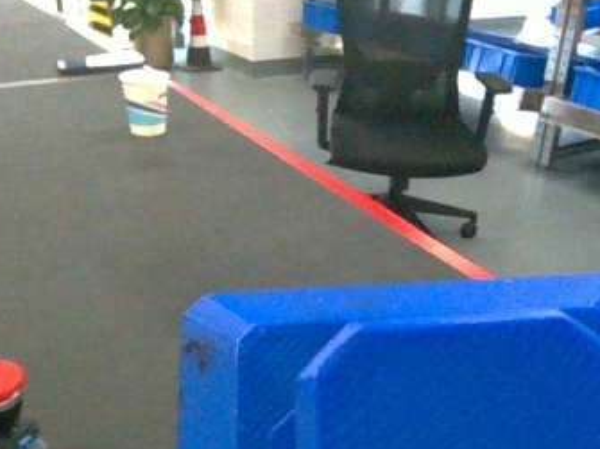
When the surface at (x=248, y=353) and the white paper cup near (x=149, y=101) are compared by camera distance, the farther is the white paper cup near (x=149, y=101).
In the comparison between the surface at (x=244, y=308) and the surface at (x=172, y=276), the closer to the camera is the surface at (x=244, y=308).
From where the picture was taken, the surface at (x=106, y=290) is about 704 millimeters away.
The surface at (x=42, y=272) and the white paper cup near (x=149, y=101) are 432 millimeters apart.
